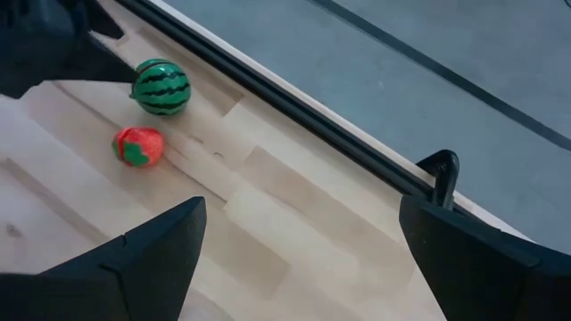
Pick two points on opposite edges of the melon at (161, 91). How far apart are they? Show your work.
Actual size: about 5.9 cm
Endpoints: (156, 114), (168, 61)
Size in pixels = sqrt((168 - 156)^2 + (114 - 61)^2) = 54 px
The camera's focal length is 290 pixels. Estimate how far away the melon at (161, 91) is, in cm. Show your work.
Depth = focal length * actual size / size in pixels = 290 * 5.9 / 54 = 31.7 cm
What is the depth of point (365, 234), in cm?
32.3
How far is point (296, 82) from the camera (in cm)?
141.4
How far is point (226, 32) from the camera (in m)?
1.491
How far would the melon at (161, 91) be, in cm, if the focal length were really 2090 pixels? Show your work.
Depth = focal length * actual size / size in pixels = 2090 * 5.9 / 54 = 228.4 cm
